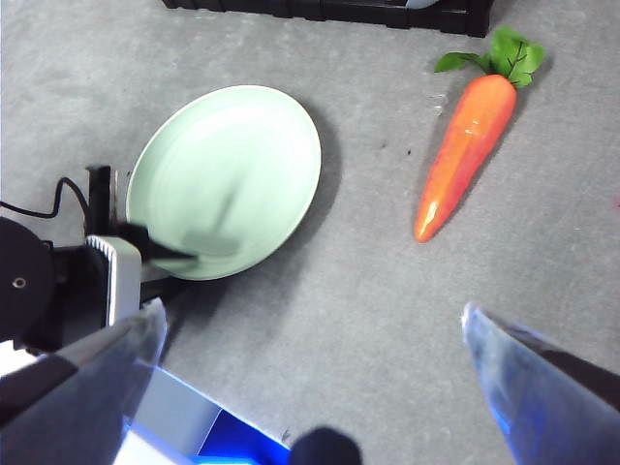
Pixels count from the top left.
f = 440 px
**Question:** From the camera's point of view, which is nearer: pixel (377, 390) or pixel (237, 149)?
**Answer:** pixel (377, 390)

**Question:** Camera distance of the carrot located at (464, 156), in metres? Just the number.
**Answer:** 0.330

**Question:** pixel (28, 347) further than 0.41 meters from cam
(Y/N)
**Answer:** N

